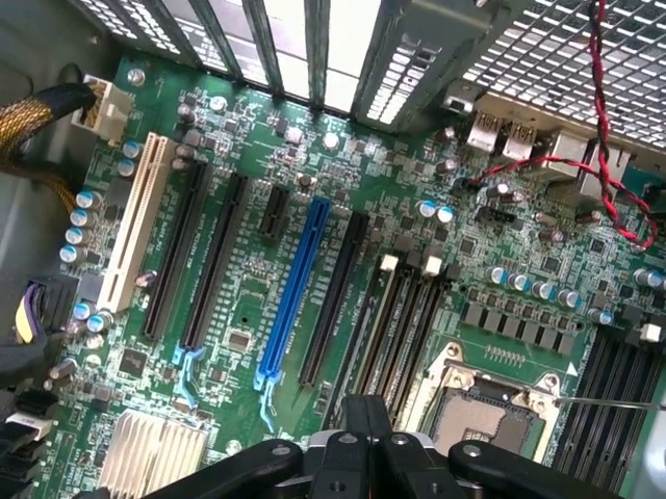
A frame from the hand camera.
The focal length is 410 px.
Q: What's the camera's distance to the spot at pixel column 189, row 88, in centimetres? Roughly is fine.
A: 20 centimetres
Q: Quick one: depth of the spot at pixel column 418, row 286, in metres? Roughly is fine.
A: 0.21 metres
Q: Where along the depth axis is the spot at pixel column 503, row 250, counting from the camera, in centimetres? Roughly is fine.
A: 21 centimetres
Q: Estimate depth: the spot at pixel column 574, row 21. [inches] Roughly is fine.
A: 5 inches
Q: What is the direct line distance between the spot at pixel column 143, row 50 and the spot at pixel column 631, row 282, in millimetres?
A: 278 millimetres
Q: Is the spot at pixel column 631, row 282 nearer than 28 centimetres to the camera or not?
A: Yes
